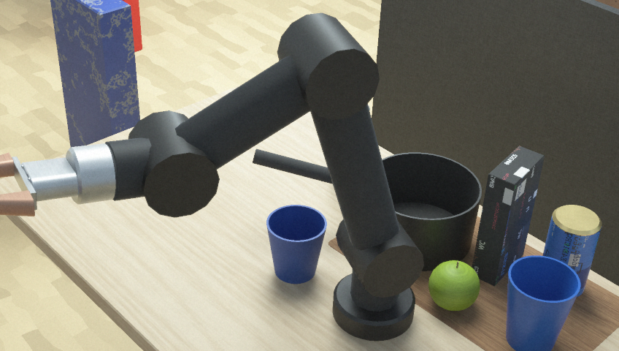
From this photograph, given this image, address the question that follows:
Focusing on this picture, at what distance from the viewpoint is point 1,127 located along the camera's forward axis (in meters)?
2.840

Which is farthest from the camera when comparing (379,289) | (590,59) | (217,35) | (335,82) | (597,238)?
(217,35)

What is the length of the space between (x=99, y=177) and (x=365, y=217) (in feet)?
1.062

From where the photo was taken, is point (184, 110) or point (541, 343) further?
point (184, 110)

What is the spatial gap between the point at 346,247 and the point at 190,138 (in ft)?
0.949

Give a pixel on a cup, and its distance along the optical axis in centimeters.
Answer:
(535,314), 112.8 centimeters

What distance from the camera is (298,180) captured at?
58.66 inches

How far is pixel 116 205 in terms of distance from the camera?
1.418 meters

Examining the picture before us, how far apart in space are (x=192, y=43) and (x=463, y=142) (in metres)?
1.684

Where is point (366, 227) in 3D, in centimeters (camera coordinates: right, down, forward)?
(6.9, 6.3, 110.2)

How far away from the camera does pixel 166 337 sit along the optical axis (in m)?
1.186

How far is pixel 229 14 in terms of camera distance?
3.573 metres

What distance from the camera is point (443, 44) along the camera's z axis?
6.083 feet

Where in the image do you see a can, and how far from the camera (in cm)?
[574, 239], 120.8 cm

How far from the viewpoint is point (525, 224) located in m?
1.298

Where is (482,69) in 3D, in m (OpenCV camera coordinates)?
(0.342, -0.210, 1.800)

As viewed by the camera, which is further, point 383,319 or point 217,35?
point 217,35

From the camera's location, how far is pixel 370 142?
1.034 metres

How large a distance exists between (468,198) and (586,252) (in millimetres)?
211
